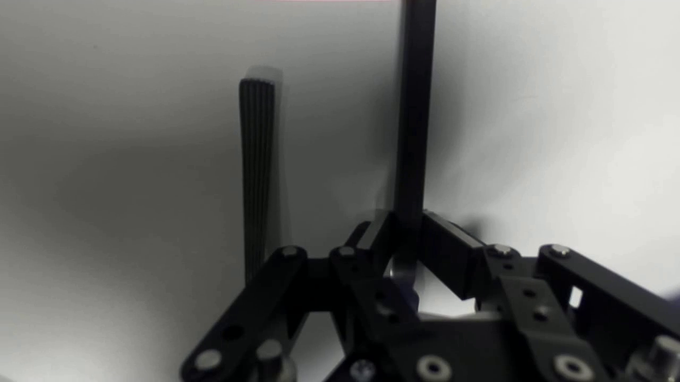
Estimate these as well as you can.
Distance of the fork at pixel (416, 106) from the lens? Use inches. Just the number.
5.6
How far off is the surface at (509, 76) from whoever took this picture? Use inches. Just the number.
5.7
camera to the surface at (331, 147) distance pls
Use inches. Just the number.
6.0
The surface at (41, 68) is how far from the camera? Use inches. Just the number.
5.4
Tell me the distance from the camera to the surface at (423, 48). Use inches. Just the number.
5.4
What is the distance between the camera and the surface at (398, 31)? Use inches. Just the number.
5.4
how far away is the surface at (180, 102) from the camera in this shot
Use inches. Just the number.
5.7
